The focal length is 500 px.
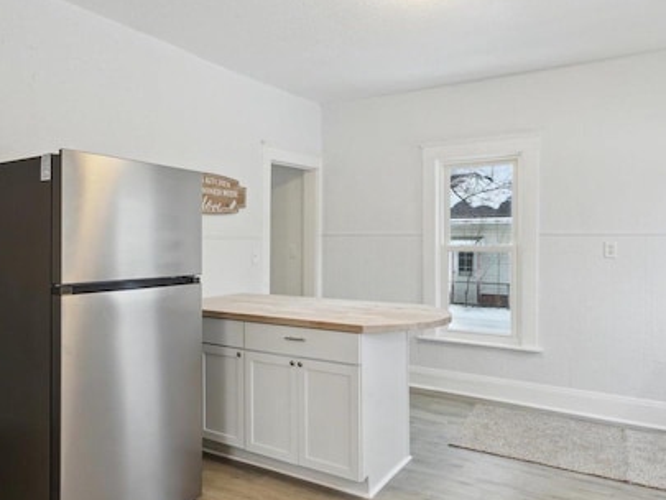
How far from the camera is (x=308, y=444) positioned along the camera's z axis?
2615 mm

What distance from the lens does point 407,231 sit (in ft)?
14.6

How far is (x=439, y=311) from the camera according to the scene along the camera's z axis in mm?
2810

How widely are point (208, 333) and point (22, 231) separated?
4.07 feet

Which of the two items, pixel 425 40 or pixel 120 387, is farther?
pixel 425 40

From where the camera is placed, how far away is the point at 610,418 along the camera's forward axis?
3.65 metres

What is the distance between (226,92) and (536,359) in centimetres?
314

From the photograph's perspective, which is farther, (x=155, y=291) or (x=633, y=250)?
(x=633, y=250)

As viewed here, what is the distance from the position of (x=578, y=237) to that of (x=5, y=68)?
3764mm

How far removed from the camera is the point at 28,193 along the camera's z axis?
1937mm

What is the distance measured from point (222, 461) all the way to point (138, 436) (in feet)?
3.11

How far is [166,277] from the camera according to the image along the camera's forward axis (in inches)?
90.2

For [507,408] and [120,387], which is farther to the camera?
[507,408]

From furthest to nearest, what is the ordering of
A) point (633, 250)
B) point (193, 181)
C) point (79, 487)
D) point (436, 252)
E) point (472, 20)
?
point (436, 252) → point (633, 250) → point (472, 20) → point (193, 181) → point (79, 487)

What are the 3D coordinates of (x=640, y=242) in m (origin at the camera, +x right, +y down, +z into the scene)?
(2.13, -0.06, 3.55)

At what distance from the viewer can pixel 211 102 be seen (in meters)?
3.65

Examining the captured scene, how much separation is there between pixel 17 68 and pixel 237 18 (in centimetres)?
120

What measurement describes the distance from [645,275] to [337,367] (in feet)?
7.92

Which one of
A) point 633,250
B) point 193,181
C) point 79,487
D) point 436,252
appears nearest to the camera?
point 79,487

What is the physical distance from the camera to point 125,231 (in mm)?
2084

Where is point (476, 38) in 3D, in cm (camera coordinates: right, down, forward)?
(91, -136, 322)

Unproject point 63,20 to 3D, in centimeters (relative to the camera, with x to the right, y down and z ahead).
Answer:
(-146, -124, 262)

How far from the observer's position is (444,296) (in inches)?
170
